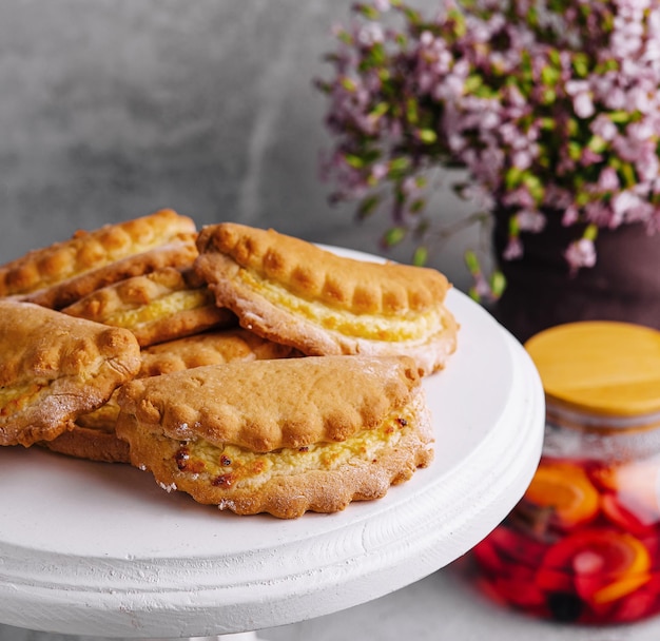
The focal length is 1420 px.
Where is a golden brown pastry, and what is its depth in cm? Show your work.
Position in the image: (282, 432)
Endpoints: (117, 432), (430, 429)
Span in pixels = sqrt((430 - 117)^2 + (432 - 429)^2) = 313 px
Physical span: about 12.0 cm
Distance = focal length * physical span / span in pixels = 1420 * 12.0 / 313 = 54.4 cm
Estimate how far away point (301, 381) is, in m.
0.559
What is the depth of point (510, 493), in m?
0.576
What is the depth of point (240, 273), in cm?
60.5
